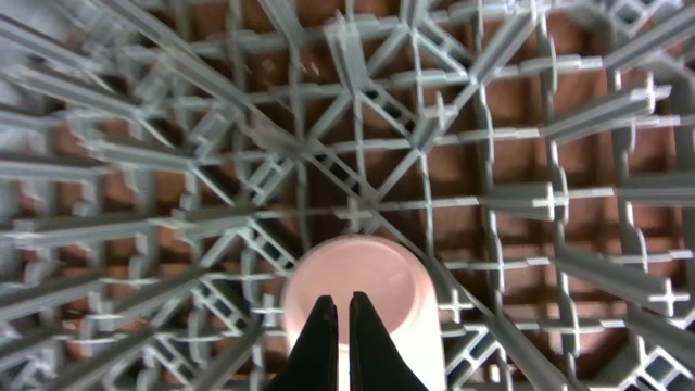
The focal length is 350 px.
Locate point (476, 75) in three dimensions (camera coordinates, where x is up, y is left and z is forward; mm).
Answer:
(69, -77, 204)

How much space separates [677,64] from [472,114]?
0.359 ft

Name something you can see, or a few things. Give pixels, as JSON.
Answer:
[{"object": "pink cup", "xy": [358, 288]}]

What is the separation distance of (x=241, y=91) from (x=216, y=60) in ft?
0.11

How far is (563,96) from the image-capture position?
0.21 m

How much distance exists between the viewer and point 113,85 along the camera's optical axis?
0.24 metres

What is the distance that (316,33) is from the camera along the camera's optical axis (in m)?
0.22

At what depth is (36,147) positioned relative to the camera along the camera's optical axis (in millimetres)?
240

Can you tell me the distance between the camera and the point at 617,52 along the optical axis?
190mm

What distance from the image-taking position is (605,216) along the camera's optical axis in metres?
0.21

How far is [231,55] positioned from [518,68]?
0.575 feet

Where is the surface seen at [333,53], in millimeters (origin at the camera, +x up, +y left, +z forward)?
(82, 6, 206)

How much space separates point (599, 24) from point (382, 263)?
193 mm

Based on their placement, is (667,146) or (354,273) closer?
(354,273)

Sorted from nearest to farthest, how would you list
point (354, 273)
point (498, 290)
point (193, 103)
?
point (354, 273) < point (498, 290) < point (193, 103)

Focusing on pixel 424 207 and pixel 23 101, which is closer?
pixel 424 207

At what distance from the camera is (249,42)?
0.727 feet

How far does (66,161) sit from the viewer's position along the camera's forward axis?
0.733ft
